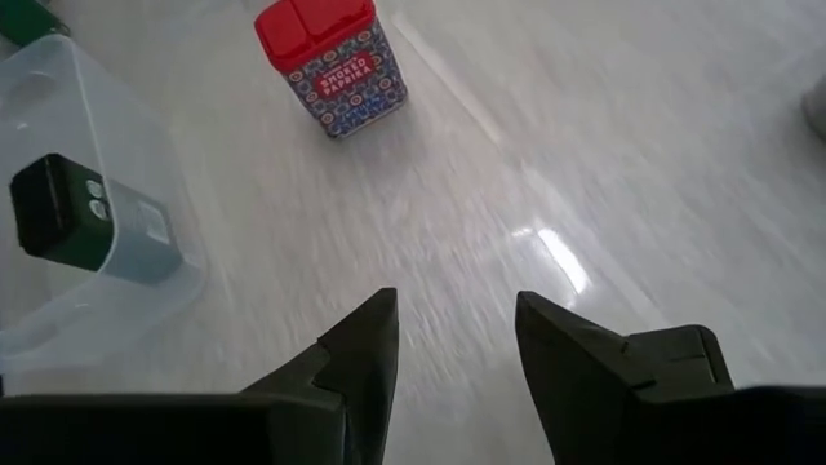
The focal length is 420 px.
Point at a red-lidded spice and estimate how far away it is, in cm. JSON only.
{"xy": [333, 63], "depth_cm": 24.2}
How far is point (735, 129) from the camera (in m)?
0.243
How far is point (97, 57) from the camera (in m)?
0.410
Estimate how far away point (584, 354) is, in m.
0.070
